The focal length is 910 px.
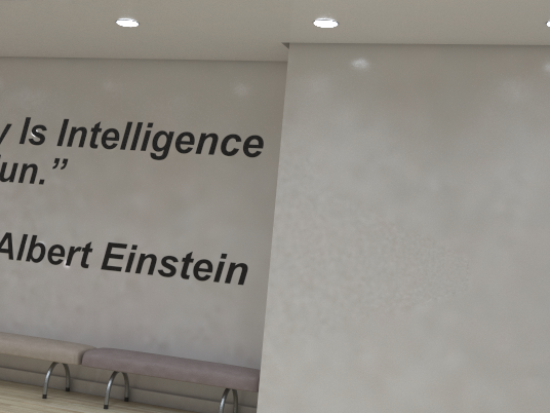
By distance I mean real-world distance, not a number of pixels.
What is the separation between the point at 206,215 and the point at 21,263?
2194 mm

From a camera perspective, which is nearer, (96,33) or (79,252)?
(96,33)

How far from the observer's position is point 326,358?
786 cm

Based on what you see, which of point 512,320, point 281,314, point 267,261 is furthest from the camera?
point 267,261

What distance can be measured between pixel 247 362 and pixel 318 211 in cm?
189

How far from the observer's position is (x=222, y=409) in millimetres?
8363

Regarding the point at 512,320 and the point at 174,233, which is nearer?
the point at 512,320

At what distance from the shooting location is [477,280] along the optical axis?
757 centimetres

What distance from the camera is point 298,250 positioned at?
7968 mm

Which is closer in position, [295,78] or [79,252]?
[295,78]

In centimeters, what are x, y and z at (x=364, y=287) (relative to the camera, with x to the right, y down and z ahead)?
(75, 69, 780)

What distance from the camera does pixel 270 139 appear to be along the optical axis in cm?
897

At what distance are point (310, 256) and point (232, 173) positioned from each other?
153cm

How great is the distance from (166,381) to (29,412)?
1529 millimetres

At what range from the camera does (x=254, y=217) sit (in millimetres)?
8974

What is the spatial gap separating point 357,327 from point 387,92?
1985mm

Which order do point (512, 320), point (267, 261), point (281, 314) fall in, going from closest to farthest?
1. point (512, 320)
2. point (281, 314)
3. point (267, 261)

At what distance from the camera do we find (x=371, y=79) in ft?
25.8

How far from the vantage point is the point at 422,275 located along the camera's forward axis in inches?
303

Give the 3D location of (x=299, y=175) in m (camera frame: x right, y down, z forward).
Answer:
(0.20, -0.27, 8.00)

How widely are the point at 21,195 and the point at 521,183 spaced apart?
204 inches

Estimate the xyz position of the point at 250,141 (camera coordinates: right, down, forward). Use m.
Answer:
(-0.24, -0.64, 9.02)

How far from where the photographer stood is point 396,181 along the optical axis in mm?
7780
